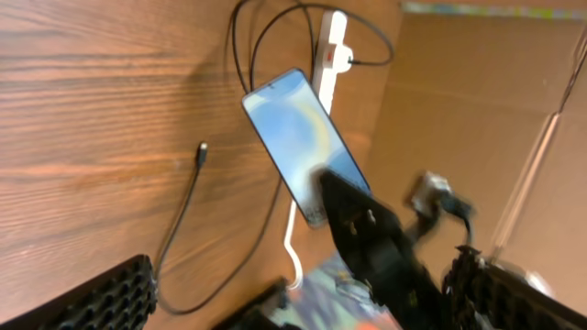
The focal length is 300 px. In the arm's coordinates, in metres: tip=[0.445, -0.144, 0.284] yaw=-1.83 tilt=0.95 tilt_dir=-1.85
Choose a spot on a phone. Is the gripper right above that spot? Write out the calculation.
Phone: at (306, 148)
Where the gripper would land: (9, 110)
Error right in the image: about 0.185 m
Error up in the image: about -0.052 m
Image right, in the arm's axes = (cos(yaw), sin(yaw)) = (cos(-1.83), sin(-1.83)) = (-0.256, -0.967)
Image up, in the arm's axes = (-sin(yaw), cos(yaw)) = (0.967, -0.256)
Move = error right * image right + error up * image up = 0.185 * (-0.256, -0.967) + (-0.052) * (0.967, -0.256) = (-0.098, -0.166) m
New position = tip + move = (0.445, -0.144) + (-0.098, -0.166) = (0.347, -0.310) m
Distance to move = sqrt((-0.098)^2 + (-0.166)^2) = 0.193 m
Lined up (within 0.02 m)? 0.193 >= 0.02, so no
